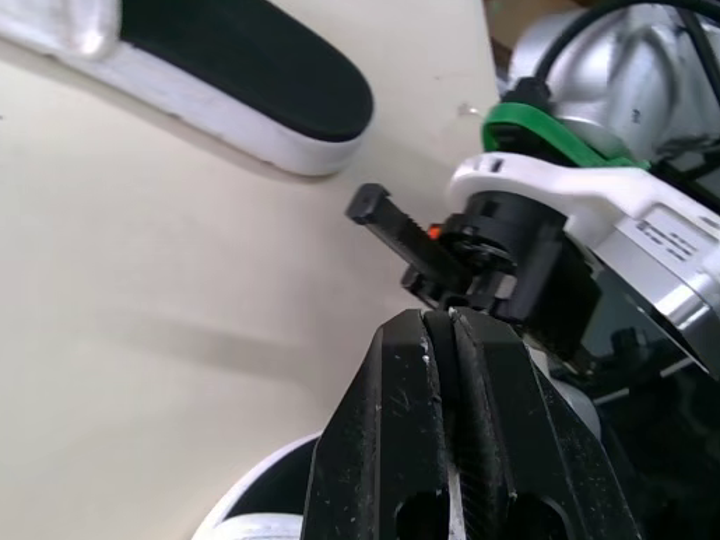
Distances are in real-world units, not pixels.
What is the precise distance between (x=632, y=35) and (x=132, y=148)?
0.641ft

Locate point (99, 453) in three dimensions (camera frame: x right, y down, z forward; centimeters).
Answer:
(-7.6, 5.4, 16.3)

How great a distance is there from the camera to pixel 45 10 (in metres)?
0.205

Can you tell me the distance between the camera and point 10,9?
0.205 meters

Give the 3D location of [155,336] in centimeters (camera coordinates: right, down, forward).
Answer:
(-7.0, 2.3, 19.0)

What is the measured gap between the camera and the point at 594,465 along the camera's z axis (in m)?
0.063

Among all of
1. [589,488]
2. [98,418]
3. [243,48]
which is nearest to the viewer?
[589,488]

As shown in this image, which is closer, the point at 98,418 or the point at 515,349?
the point at 515,349

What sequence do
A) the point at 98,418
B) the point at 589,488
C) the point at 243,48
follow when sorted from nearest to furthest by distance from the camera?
the point at 589,488 → the point at 98,418 → the point at 243,48

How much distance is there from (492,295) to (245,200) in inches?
4.67

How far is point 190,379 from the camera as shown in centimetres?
18.9

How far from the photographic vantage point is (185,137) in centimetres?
24.2

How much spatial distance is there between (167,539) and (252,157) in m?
0.162

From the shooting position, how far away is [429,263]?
0.186 meters

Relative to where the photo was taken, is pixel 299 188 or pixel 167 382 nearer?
pixel 167 382

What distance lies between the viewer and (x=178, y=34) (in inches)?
9.06

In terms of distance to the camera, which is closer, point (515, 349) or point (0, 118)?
point (515, 349)

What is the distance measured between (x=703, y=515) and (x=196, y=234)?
31.8 centimetres

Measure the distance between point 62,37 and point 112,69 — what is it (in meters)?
0.019

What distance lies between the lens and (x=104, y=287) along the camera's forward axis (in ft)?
0.624

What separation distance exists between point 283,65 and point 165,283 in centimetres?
11.8

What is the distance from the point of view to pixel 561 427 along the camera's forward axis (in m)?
0.067

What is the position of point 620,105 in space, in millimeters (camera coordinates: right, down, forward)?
(92, -58, 191)
